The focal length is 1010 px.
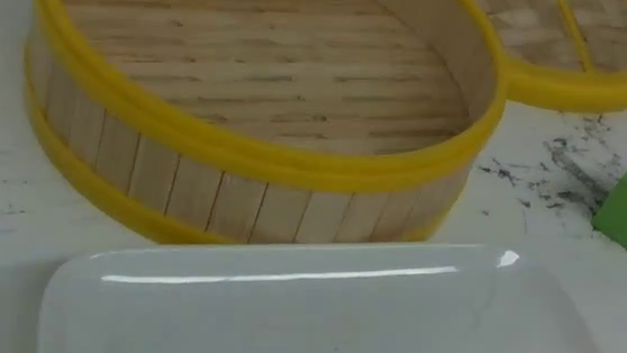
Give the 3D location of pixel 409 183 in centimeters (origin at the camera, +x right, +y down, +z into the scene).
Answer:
(4.1, 0.3, 43.3)

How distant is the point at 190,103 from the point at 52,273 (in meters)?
0.107

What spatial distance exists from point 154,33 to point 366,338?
0.187 meters

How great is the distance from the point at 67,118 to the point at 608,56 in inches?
13.69

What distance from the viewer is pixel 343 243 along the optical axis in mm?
447

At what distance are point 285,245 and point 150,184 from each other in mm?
63

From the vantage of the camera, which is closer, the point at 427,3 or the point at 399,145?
the point at 399,145

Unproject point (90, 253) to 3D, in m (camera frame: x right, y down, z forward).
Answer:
(-0.086, 0.030, 0.390)

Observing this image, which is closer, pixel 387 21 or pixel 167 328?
pixel 167 328

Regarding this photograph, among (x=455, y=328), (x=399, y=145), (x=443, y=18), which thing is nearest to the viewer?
(x=455, y=328)

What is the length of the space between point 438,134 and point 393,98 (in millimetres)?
31

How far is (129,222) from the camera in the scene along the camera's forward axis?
1.442 feet

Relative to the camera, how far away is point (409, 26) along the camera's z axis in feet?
1.871

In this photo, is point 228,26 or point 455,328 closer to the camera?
point 455,328

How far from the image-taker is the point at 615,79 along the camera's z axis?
0.613 meters

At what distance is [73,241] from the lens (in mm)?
428

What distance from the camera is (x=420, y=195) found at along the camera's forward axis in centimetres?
44.4

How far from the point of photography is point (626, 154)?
592mm

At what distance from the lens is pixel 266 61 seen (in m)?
0.513

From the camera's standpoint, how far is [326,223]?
432 mm

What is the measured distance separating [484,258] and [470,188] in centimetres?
7.0

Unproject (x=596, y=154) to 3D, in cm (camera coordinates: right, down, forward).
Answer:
(16.0, -1.2, 58.3)

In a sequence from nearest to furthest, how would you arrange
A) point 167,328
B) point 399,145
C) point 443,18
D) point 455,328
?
point 167,328, point 455,328, point 399,145, point 443,18
